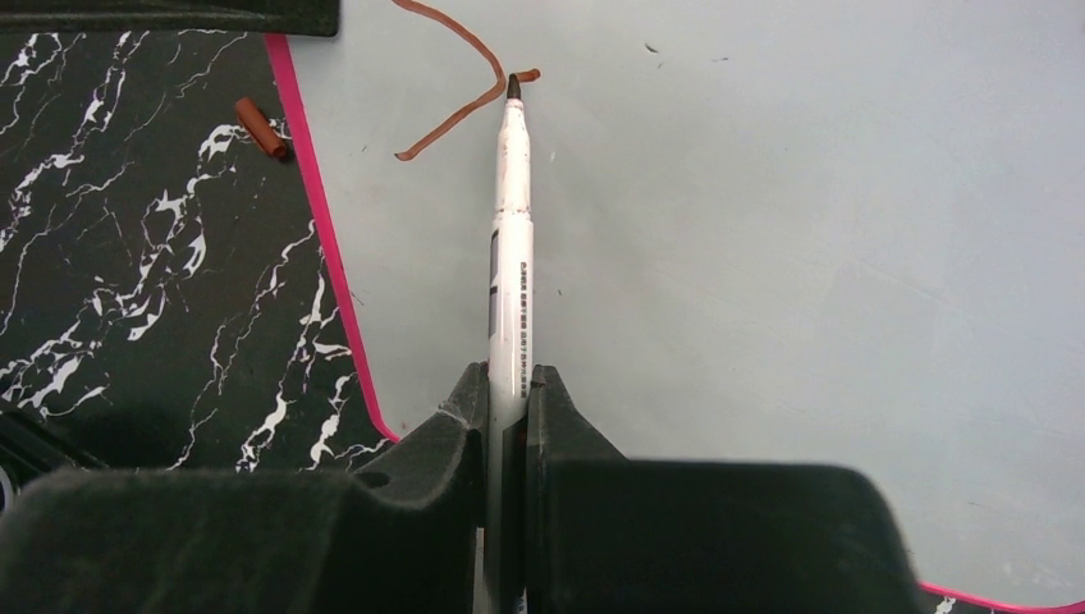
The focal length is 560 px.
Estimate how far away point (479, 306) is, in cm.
20.0
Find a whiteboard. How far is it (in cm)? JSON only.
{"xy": [768, 256], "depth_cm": 16.2}
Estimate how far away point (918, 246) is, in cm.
15.0
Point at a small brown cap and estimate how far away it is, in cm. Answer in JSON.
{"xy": [260, 128], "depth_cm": 34.5}
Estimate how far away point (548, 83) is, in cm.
13.7
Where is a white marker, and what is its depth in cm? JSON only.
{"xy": [513, 256], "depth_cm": 12.7}
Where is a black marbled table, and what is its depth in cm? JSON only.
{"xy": [128, 256], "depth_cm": 34.9}
